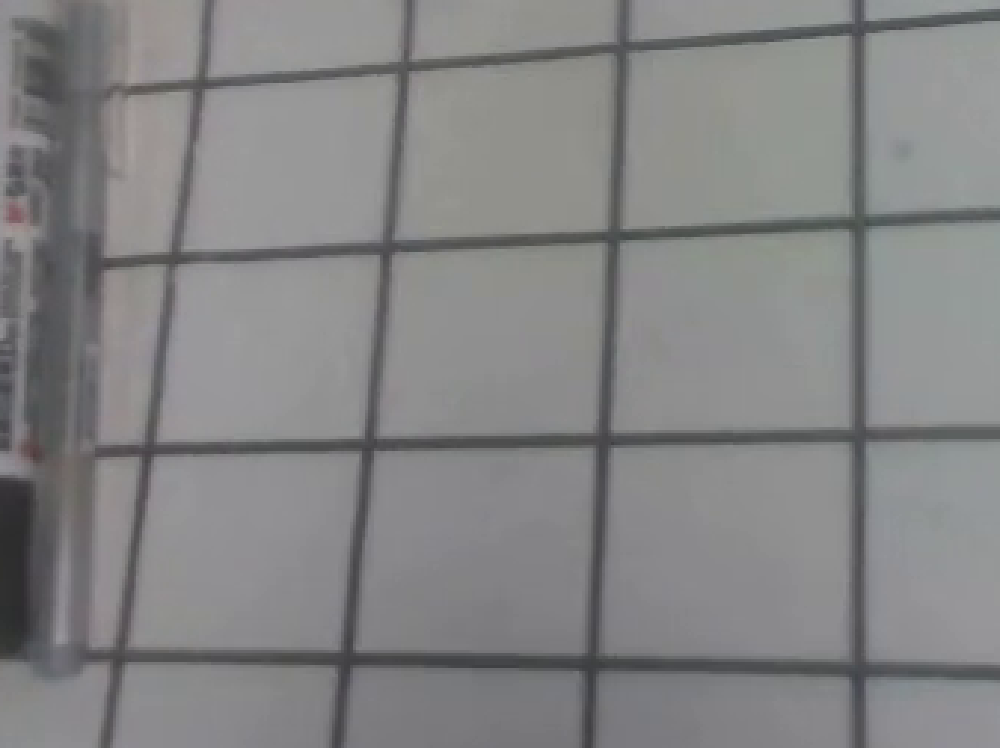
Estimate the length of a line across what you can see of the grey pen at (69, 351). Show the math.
Real span ≈ 15.1 cm
Opposite edges: (57, 675), (84, 2)
Span in pixels = √((84 - 57)² + (675 - 2)²) = 674 px
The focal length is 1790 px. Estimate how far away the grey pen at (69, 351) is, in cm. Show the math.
Distance from the camera = focal length · real span / span in pixels = 1790 · 15.1 / 674 = 40.1 cm
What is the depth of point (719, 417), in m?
0.329
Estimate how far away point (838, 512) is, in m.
0.316
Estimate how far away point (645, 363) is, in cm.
33.8
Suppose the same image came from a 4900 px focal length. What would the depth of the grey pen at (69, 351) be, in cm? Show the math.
Distance from the camera = focal length · real span / span in pixels = 4900 · 15.1 / 674 = 109.8 cm
